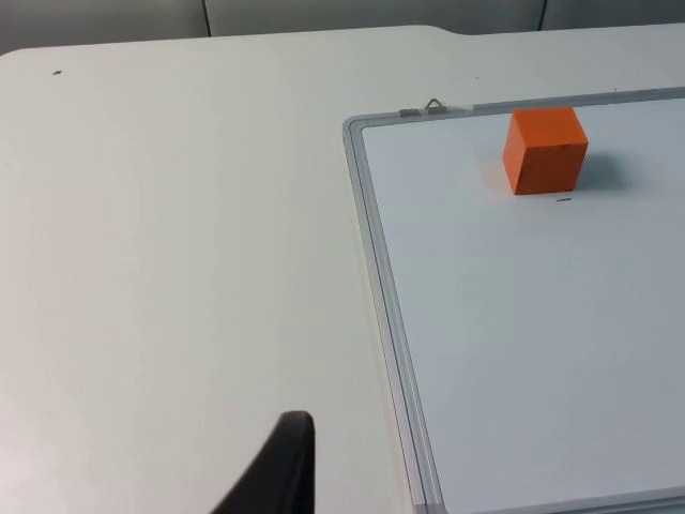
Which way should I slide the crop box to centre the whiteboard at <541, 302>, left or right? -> right
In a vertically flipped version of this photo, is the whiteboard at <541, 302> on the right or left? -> right
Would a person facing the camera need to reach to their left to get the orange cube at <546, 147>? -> yes
